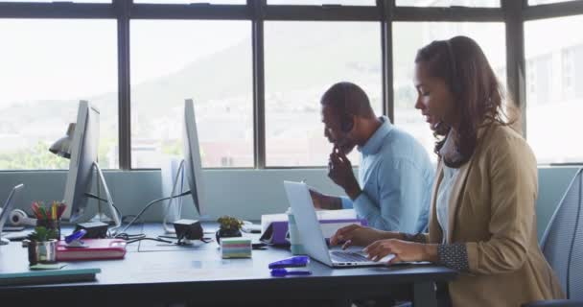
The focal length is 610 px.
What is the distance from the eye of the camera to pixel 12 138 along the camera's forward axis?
3984 millimetres

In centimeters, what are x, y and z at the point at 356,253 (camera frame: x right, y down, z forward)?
(18, 29, 175)

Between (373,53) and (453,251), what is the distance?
2.94m

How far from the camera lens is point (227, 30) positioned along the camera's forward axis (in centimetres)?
416

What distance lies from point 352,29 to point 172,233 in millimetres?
2216

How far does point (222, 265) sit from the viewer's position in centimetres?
169

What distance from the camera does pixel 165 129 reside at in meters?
4.11

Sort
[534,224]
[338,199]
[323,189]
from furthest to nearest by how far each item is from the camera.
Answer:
[323,189], [338,199], [534,224]

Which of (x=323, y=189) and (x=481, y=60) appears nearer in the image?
(x=481, y=60)

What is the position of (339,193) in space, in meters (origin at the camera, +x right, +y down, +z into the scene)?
(0.31, 0.26, 3.98)

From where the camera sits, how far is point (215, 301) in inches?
57.6

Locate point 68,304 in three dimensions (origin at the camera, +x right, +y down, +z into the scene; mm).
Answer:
(-531, 360, 1464)

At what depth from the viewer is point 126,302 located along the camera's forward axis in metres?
1.43

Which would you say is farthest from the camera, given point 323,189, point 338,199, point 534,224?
point 323,189

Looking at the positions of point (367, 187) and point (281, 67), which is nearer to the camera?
point (367, 187)

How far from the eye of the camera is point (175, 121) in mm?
4125

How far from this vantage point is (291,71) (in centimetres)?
422

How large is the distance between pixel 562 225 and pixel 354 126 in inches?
38.6

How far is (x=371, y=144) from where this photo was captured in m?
2.42

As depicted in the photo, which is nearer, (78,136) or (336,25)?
(78,136)

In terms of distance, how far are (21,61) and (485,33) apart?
316 cm

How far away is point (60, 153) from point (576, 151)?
3.26 metres

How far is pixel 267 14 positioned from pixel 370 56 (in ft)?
2.54
